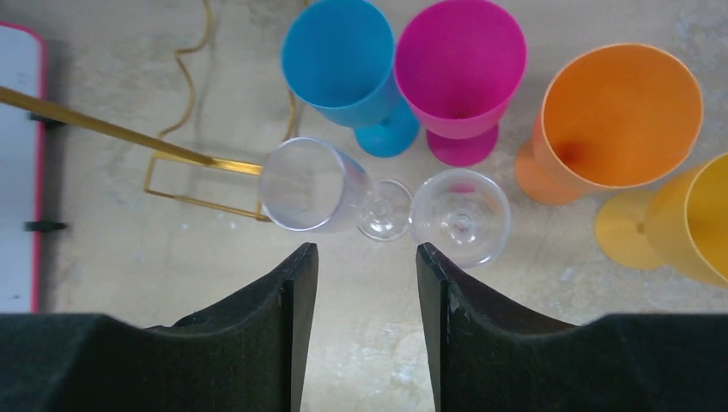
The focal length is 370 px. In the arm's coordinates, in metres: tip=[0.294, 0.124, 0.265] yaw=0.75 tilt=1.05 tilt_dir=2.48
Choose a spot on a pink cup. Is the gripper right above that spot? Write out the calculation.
Pink cup: at (461, 53)
Where the gripper would land: (433, 256)
Gap right in the image ≈ 0.038 m
Gap up in the image ≈ 0.151 m
Image right, in the arm's axes = (cos(yaw), sin(yaw)) = (cos(0.75), sin(0.75)) = (0.732, 0.682)
Image up, in the arm's axes = (-sin(yaw), cos(yaw)) = (-0.682, 0.732)
Move = gap right × image right + gap up × image up = 0.038 × (0.732, 0.682) + 0.151 × (-0.682, 0.732) = (-0.075, 0.136) m
Goal = tip + move = (0.294, 0.124) + (-0.075, 0.136) = (0.219, 0.260) m
Length of the move = √((-0.075)² + 0.136²) = 0.155 m
Lined up (within 0.02 m)? 0.155 ≥ 0.02, so no
